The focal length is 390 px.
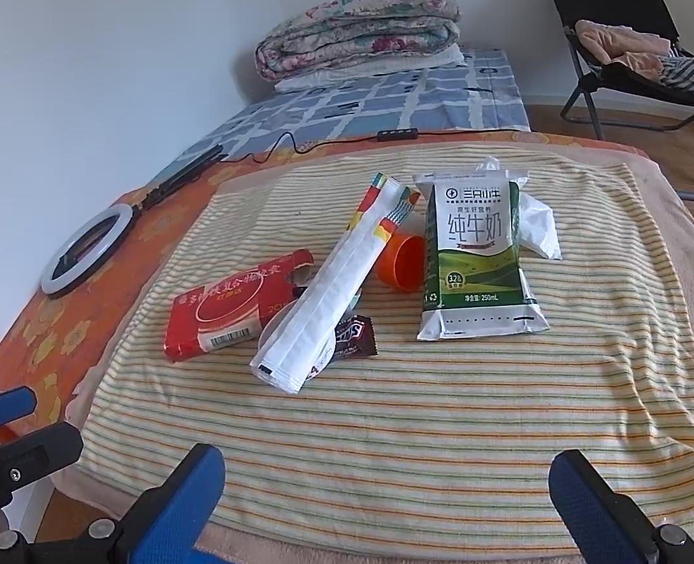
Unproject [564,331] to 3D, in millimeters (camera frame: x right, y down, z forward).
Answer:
(161, 34, 258)

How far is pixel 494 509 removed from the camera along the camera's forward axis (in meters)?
0.182

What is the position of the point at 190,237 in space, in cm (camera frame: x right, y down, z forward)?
(-22.2, -6.7, 52.3)

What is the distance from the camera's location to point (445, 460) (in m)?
0.214

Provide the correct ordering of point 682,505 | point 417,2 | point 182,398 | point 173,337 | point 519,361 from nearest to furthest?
point 682,505 → point 519,361 → point 182,398 → point 173,337 → point 417,2

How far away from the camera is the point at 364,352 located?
0.284 m

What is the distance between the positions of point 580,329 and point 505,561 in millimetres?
177

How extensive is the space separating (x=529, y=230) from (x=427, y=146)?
0.259 metres

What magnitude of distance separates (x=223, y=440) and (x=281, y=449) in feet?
0.166

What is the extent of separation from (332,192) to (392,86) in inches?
29.85

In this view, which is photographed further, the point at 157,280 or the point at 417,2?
the point at 417,2

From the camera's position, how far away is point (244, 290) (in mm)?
354

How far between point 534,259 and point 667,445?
0.197 m

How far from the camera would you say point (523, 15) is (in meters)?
1.326

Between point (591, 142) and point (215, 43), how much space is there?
4.318 ft

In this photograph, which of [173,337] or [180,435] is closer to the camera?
[180,435]

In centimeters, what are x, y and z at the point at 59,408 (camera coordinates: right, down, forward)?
(-35.6, 13.7, 36.4)

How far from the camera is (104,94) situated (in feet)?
2.709

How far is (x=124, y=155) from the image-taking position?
93.0 centimetres

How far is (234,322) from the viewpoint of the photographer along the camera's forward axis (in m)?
0.326

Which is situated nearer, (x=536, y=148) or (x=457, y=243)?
(x=457, y=243)

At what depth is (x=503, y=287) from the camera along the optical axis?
0.269m

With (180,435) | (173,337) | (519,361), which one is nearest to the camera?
(519,361)
